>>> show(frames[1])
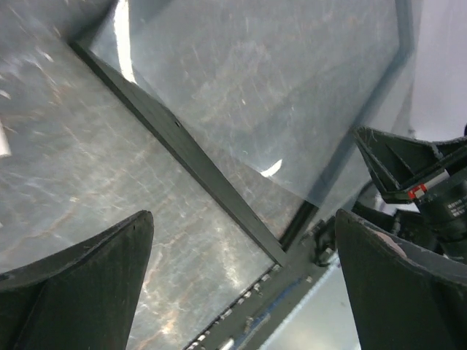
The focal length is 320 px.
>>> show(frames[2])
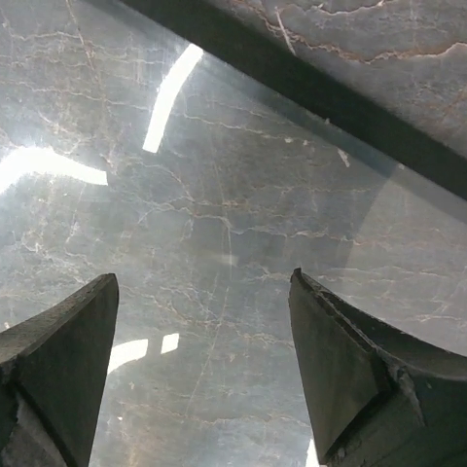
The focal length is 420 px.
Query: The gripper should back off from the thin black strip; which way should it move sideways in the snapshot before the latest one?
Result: right
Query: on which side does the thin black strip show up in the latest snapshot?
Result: right
